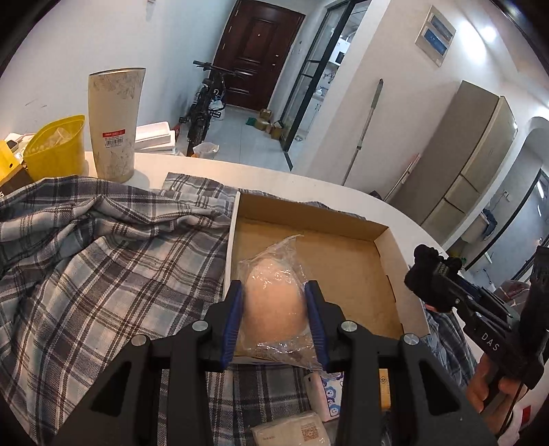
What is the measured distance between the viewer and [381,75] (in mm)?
996

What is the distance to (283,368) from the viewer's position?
162 mm

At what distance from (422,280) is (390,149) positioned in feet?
5.386

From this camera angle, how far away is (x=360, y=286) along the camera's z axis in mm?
257

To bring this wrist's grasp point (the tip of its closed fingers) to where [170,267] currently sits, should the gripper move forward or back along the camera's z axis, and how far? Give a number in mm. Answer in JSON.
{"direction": "forward", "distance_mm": 64}

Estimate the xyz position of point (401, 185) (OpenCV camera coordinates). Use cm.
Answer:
(117.4, -42.6, 166.5)

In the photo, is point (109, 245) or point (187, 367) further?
point (109, 245)

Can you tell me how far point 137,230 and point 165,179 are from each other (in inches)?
5.03

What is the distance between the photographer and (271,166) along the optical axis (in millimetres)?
2082

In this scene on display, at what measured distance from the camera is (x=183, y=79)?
1618mm

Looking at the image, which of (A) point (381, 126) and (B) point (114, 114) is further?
(A) point (381, 126)

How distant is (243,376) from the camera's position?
0.483 feet

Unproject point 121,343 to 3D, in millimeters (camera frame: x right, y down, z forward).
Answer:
(-129, 94, 124)

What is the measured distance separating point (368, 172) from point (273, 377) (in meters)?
1.730

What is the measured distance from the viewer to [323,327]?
0.256 feet

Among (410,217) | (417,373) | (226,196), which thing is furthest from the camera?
(410,217)

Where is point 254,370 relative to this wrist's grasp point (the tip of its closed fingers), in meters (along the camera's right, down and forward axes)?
(-0.017, 0.086, 0.023)

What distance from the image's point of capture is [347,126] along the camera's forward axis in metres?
1.278

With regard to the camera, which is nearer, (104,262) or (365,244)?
(104,262)

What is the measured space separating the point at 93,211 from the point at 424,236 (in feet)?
2.304

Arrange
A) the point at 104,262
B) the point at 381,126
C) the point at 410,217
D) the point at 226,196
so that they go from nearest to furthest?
the point at 104,262
the point at 226,196
the point at 381,126
the point at 410,217

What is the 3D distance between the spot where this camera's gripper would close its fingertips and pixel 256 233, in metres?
0.136

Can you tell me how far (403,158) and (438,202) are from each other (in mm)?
488

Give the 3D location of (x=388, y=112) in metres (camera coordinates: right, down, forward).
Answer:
(0.837, -0.870, 1.199)

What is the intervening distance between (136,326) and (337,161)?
157.8 cm

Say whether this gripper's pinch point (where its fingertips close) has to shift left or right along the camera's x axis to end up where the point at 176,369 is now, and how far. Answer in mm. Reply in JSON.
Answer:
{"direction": "left", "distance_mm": 31}

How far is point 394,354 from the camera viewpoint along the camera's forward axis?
6.1 cm
